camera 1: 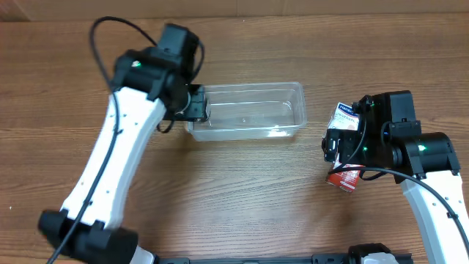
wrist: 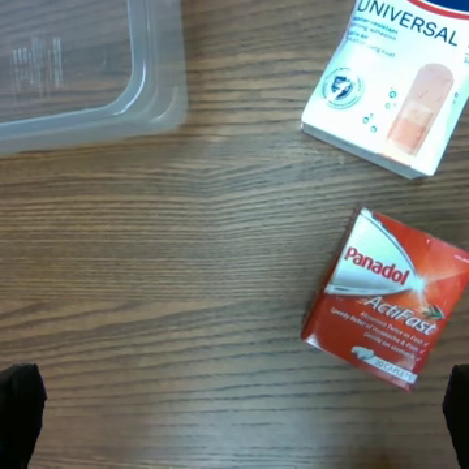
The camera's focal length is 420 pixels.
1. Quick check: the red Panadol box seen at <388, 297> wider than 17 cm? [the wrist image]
No.
